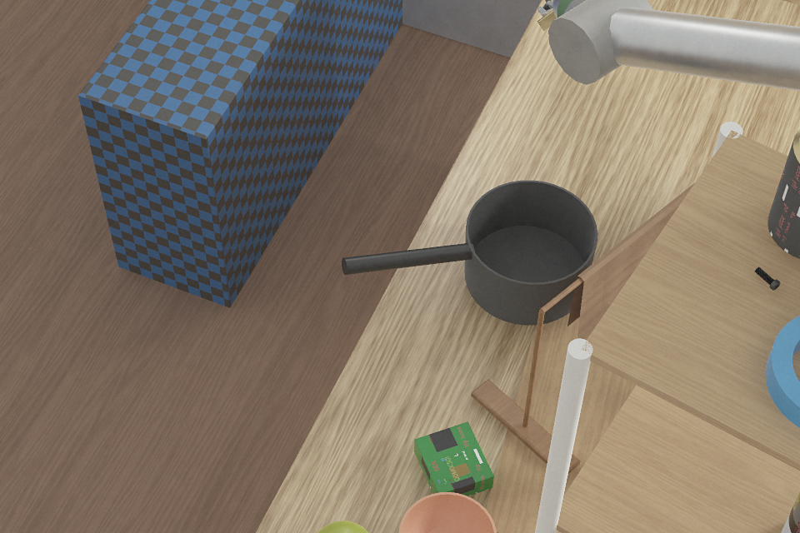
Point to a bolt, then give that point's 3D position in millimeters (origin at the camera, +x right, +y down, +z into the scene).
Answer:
[767,279], at (307, 11, 1276)

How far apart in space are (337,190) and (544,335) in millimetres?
1084

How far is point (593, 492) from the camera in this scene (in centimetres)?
150.4

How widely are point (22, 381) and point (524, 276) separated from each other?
1.11 m

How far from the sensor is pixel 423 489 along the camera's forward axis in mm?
1858

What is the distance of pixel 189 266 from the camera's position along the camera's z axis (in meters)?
2.77

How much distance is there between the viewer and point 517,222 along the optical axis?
2.08 meters

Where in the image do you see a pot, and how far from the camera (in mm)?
(515, 248), 2067 mm

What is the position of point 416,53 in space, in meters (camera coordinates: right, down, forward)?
(0.034, -0.448, 3.221)

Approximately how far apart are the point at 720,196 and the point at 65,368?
168.4 centimetres

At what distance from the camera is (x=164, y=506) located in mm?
2589

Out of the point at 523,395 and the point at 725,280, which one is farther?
the point at 523,395

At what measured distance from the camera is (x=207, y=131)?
245.1 cm

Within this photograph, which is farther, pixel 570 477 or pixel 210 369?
pixel 210 369

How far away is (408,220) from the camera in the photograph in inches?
116.45

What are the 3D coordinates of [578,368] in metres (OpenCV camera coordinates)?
(0.146, 0.083, 1.246)

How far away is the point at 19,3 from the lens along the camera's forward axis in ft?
10.82

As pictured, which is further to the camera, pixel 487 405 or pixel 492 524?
pixel 487 405

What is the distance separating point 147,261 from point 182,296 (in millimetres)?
91
